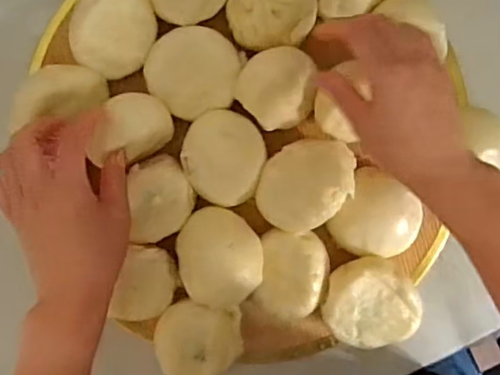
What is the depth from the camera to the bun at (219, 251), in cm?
49.6
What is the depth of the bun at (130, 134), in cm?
47.2
